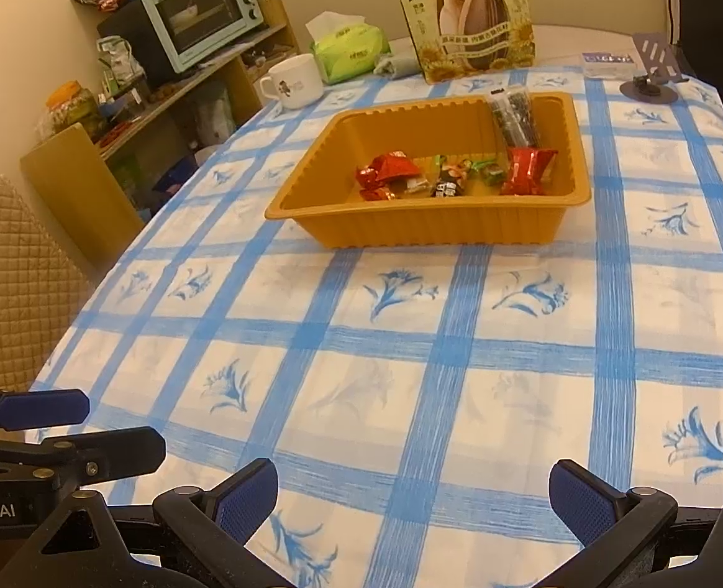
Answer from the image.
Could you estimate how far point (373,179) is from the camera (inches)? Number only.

19.8

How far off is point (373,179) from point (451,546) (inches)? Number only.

15.1

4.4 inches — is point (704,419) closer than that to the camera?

no

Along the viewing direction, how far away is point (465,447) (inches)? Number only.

10.8

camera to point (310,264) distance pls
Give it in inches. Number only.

17.8

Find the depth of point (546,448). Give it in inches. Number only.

10.1

